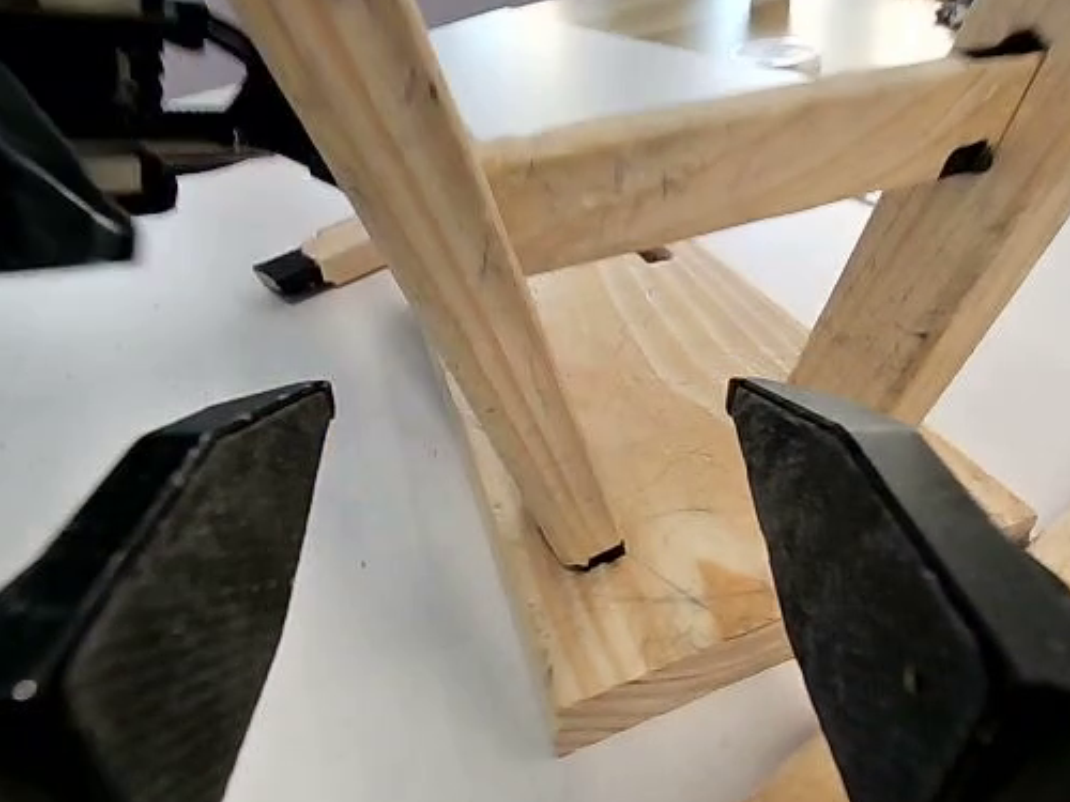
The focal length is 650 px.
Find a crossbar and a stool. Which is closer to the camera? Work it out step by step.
Crossbar: pixel (743, 155), depth ≈ 10.5 cm
Stool: pixel (677, 332), depth ≈ 25.0 cm
Comparison: 10.5 < 25.0
Answer: crossbar
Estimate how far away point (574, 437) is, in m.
0.13
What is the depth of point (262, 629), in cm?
7.7
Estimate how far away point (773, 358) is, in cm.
23.1
